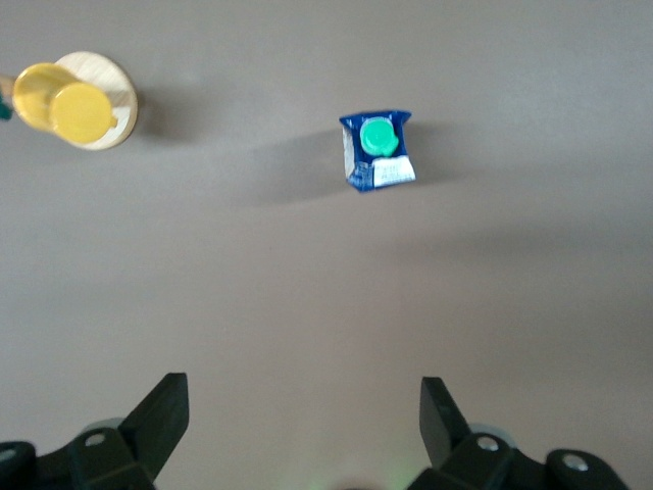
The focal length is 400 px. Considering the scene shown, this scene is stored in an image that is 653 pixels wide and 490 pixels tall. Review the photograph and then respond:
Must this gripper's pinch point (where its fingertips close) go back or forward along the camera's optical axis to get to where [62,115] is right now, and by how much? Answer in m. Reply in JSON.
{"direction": "forward", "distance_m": 0.250}

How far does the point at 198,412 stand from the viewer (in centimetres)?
67.0

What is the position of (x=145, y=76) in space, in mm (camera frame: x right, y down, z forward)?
(-256, -240, 544)

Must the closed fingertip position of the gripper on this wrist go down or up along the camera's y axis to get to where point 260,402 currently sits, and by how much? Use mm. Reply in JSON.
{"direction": "down", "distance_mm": 194}

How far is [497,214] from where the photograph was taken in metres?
0.566

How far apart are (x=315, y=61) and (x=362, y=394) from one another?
50.9 cm

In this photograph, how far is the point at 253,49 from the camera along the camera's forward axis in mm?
529

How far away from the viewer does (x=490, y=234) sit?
57.3 cm

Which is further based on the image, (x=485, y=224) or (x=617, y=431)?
(x=617, y=431)

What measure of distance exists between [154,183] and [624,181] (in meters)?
0.670

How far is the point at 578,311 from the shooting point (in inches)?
23.43

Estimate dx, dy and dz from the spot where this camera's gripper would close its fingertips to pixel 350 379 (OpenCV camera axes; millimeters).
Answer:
(44, 148, 476)

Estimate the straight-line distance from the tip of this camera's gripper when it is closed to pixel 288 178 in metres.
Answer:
0.438

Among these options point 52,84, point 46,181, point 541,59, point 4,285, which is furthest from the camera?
point 4,285

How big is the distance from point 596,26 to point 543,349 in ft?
1.496

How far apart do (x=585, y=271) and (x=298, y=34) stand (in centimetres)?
52.9

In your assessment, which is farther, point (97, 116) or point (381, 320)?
point (381, 320)

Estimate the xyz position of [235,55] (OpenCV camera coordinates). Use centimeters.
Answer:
(-12.8, -26.2, 53.2)

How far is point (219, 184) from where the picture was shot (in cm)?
57.5

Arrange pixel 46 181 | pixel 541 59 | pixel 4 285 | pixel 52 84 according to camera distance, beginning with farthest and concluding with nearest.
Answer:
pixel 4 285, pixel 46 181, pixel 541 59, pixel 52 84

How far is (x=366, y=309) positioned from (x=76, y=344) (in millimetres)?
483

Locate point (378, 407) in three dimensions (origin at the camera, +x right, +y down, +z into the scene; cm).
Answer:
(8.0, 26.1, 65.0)

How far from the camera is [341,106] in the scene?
0.541 m

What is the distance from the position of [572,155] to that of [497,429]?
0.444 meters

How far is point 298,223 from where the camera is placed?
583 millimetres

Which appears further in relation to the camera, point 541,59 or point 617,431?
point 617,431

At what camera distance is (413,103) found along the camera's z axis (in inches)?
21.09
